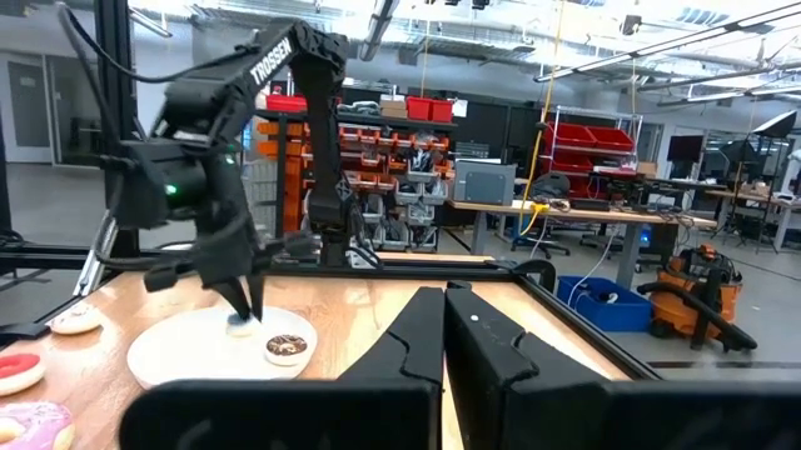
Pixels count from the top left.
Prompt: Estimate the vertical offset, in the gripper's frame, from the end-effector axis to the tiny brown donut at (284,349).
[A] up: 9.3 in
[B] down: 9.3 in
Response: B

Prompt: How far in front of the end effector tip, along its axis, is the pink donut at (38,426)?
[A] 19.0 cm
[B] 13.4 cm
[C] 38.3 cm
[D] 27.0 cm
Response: B

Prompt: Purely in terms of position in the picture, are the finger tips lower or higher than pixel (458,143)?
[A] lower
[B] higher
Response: A

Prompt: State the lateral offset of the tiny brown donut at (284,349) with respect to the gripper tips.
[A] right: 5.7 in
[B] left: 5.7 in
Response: B

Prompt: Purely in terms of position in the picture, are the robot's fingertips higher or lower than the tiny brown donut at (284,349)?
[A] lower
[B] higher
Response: B

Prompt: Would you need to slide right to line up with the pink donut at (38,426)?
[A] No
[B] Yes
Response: A

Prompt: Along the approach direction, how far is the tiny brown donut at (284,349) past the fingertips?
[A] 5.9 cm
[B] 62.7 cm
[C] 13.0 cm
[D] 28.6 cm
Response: D

